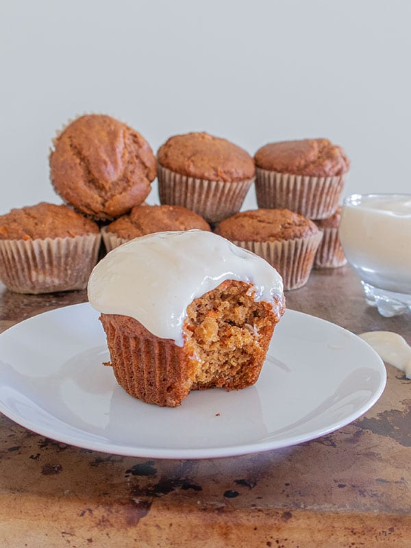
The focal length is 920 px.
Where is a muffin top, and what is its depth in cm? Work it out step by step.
Pixel: (102, 166)
Edge pixels: (57, 138), (147, 194)
Size in pixels = sqrt((147 - 57)^2 + (194 - 138)^2) = 106 px
Real size: about 6.6 cm
Distance = focal length * real size / size in pixels = 920 * 6.6 / 106 = 57.3 cm
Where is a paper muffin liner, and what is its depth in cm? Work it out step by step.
Pixel: (202, 194)
Edge pixels: (158, 185), (242, 202)
Size in pixels = sqrt((242 - 158)^2 + (202 - 185)^2) = 86 px
Real size: about 5.7 cm
Distance = focal length * real size / size in pixels = 920 * 5.7 / 86 = 61.0 cm
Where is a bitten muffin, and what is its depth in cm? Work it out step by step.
Pixel: (185, 314)
Edge pixels: (91, 304), (280, 316)
Size in pixels = sqrt((280 - 91)^2 + (316 - 304)^2) = 189 px
Real size: about 7.6 cm
Distance = focal length * real size / size in pixels = 920 * 7.6 / 189 = 37.0 cm
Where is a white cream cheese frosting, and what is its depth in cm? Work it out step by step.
Pixel: (175, 278)
Edge pixels: (88, 288), (274, 268)
Size in pixels = sqrt((274 - 88)^2 + (288 - 268)^2) = 187 px
Real size: about 7.4 cm
Distance = focal length * real size / size in pixels = 920 * 7.4 / 187 = 36.4 cm
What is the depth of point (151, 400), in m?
0.37
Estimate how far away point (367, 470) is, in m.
0.34
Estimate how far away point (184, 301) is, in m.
0.35
